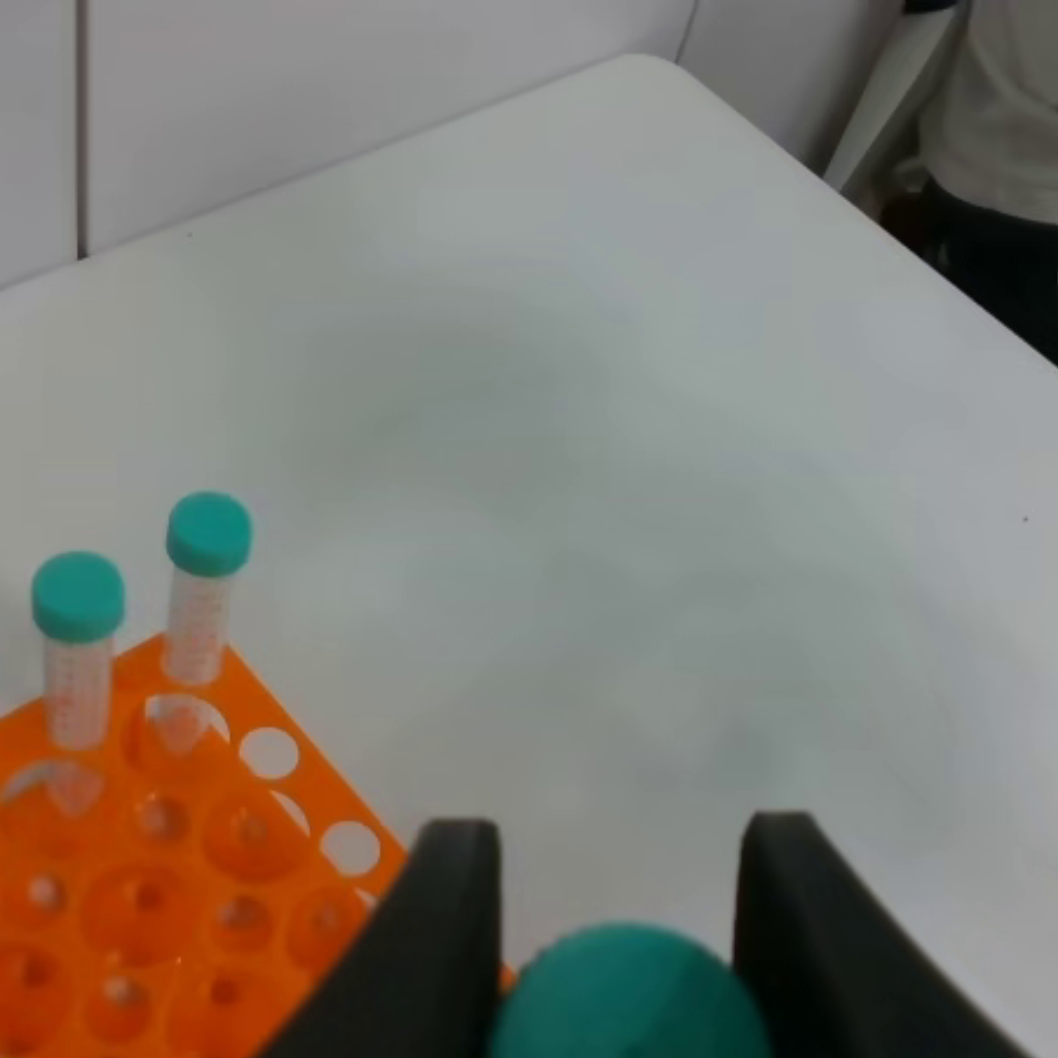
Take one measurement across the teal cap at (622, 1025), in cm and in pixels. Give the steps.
True span ≈ 1.8 cm
Edge pixels: (496, 1025), (763, 1025)
Apparent span = 763 - 496 = 267 px
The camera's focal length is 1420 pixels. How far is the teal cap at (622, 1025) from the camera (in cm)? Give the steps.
Distance = focal length × true span / apparent span = 1420 × 1.8 / 267 = 9.6 cm
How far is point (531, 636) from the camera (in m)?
0.44
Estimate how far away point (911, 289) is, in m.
0.61
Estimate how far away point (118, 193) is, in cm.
47.2
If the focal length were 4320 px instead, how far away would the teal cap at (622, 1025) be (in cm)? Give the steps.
Distance = focal length × true span / apparent span = 4320 × 1.8 / 267 = 29.1 cm
